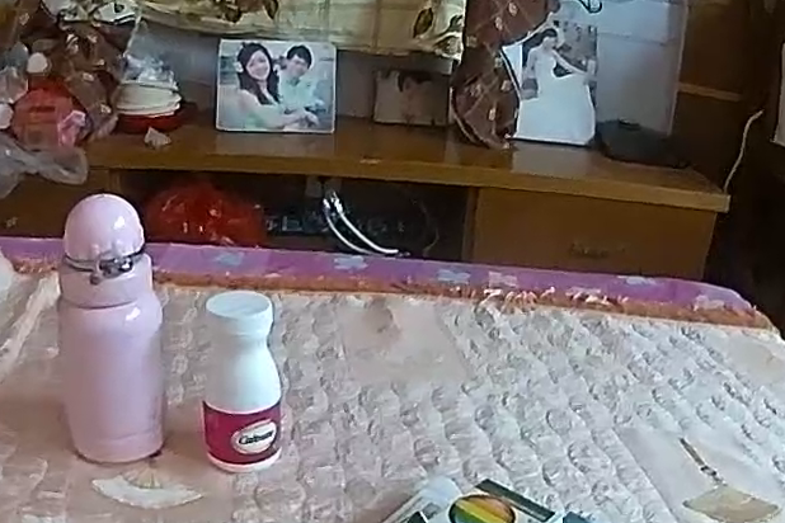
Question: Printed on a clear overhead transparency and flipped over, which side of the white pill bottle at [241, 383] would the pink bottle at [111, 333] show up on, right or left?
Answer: Right.

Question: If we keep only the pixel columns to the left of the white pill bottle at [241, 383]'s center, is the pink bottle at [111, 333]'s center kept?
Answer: Yes.

